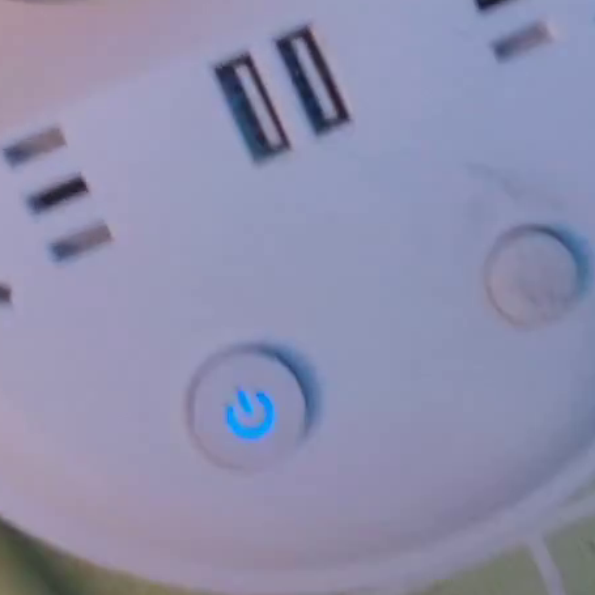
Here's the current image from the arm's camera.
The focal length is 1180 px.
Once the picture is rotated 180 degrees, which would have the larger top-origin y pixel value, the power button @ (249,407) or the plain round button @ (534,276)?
the plain round button
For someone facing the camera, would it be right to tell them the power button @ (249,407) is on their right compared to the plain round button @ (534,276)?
yes
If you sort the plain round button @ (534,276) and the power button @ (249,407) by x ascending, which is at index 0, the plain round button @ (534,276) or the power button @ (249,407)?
the power button
